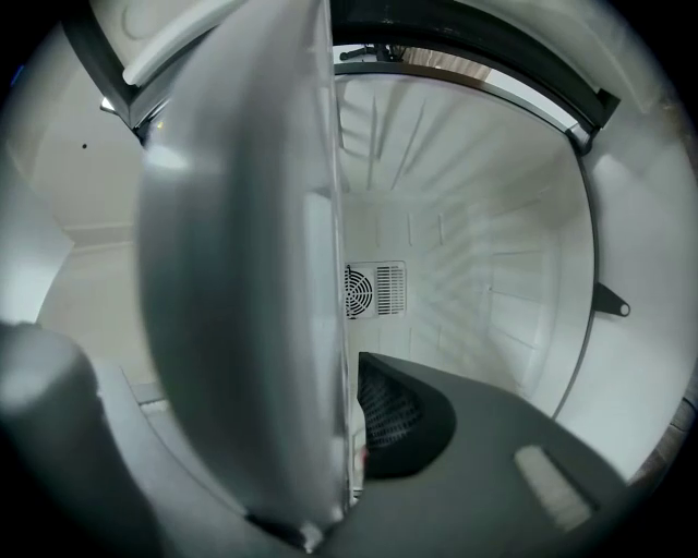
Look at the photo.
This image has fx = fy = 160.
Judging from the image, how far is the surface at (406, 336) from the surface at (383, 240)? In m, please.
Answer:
Approximately 0.181 m.
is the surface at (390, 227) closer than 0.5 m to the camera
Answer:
Yes.
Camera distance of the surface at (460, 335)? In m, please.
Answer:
Approximately 0.275 m.
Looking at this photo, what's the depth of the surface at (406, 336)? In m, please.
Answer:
Approximately 0.287 m.
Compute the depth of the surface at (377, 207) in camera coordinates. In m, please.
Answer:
Approximately 0.272 m.
